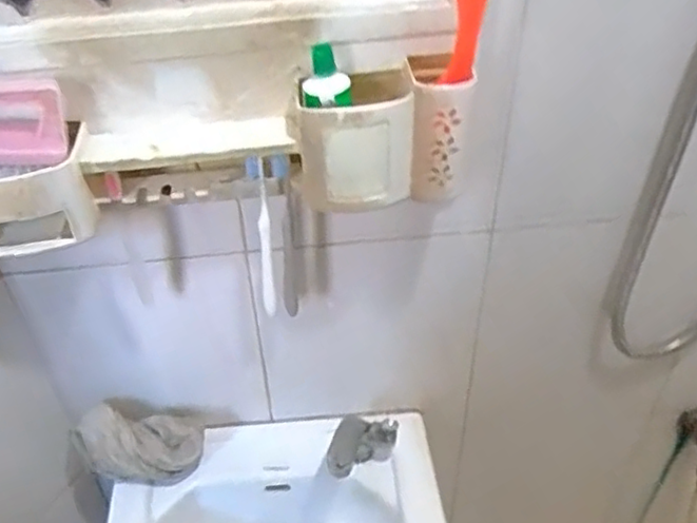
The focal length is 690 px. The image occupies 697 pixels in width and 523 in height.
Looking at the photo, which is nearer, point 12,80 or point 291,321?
point 12,80

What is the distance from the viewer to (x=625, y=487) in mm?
1065

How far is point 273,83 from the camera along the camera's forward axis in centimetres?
57.2

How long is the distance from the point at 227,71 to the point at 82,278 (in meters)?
0.27

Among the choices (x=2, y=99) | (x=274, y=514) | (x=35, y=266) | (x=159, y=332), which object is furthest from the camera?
(x=274, y=514)

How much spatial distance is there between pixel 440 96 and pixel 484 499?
2.407ft

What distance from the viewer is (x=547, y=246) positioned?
751 mm

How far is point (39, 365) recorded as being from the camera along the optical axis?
76.9cm

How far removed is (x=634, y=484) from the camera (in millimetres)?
1060

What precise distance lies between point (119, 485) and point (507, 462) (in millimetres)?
556

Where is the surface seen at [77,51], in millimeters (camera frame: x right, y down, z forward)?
(-208, -162, 521)

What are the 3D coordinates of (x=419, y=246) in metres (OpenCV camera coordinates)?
(0.073, -0.016, 0.721)

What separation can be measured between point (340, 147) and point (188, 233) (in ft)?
0.63

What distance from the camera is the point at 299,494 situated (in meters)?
0.82

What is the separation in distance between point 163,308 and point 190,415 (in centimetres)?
17.4

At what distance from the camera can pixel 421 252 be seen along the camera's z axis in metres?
0.73

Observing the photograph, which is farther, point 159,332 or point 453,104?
point 159,332

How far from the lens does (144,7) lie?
0.52 metres

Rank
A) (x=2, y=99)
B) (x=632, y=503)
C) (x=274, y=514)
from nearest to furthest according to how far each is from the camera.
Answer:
(x=2, y=99), (x=274, y=514), (x=632, y=503)

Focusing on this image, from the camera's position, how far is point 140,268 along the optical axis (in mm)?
684

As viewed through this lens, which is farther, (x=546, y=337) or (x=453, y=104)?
(x=546, y=337)

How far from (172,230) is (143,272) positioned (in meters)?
0.07

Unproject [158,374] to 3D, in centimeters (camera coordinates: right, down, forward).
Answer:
(-22.3, 13.3, 79.5)
